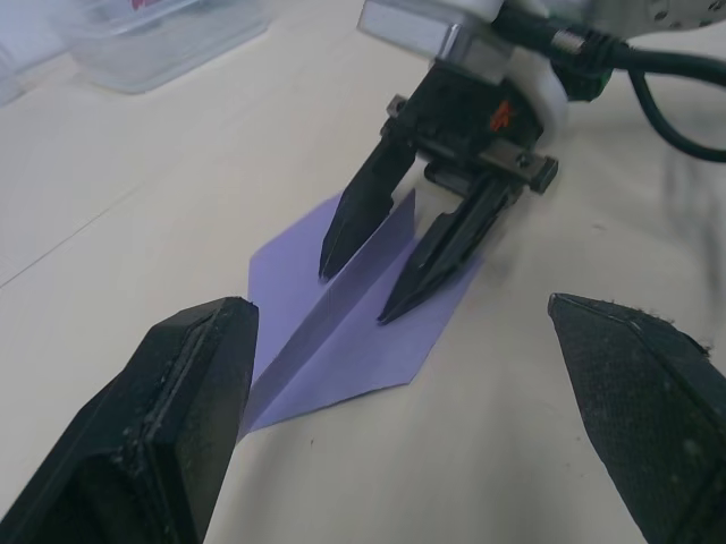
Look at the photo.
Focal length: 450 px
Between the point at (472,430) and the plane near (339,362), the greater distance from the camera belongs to the plane near (339,362).
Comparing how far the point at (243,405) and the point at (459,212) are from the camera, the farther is the point at (459,212).
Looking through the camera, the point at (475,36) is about twelve centimetres away.
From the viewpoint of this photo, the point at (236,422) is eight centimetres away.
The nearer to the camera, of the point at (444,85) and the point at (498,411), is the point at (498,411).
